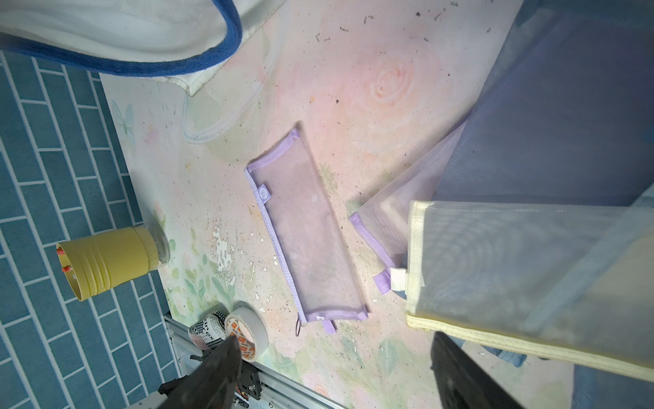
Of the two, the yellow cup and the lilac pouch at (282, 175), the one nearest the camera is the lilac pouch.
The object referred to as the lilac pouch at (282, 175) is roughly 9.0 inches long.
